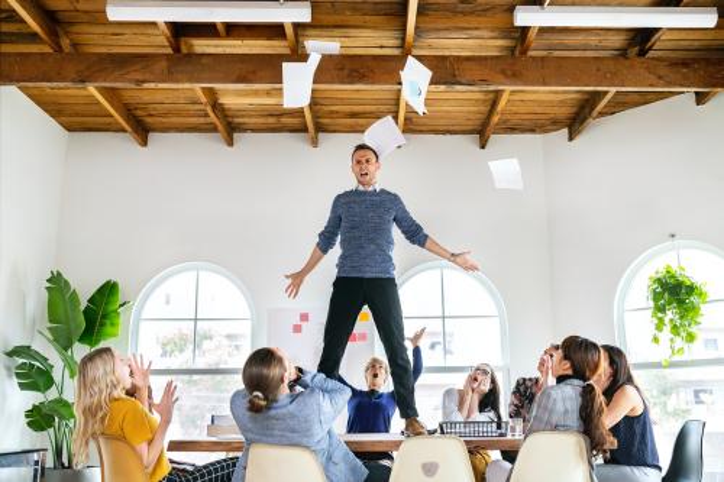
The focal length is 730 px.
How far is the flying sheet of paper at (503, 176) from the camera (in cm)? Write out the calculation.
Opposite edges: (491, 173), (522, 173)
Physical span ≈ 17.8 cm
Span in the image = 522 - 491 = 31 px
Depth = focal length * physical span / span in the image = 730 * 17.8 / 31 = 419.2 cm
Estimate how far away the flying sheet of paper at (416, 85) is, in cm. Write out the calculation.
Opposite edges: (408, 55), (422, 115)
Physical span ≈ 35.8 cm
Span in the image = sqrt((422 - 408)^2 + (115 - 55)^2) = 62 px
Depth = focal length * physical span / span in the image = 730 * 35.8 / 62 = 421.5 cm
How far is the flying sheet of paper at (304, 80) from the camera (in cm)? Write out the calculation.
Opposite edges: (309, 53), (309, 104)
Physical span ≈ 28.6 cm
Span in the image = 104 - 53 = 51 px
Depth = focal length * physical span / span in the image = 730 * 28.6 / 51 = 409.4 cm
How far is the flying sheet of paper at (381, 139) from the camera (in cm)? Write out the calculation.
Opposite edges: (363, 142), (396, 122)
Physical span ≈ 19.1 cm
Span in the image = sqrt((396 - 363)^2 + (142 - 122)^2) = 39 px
Depth = focal length * physical span / span in the image = 730 * 19.1 / 39 = 357.5 cm
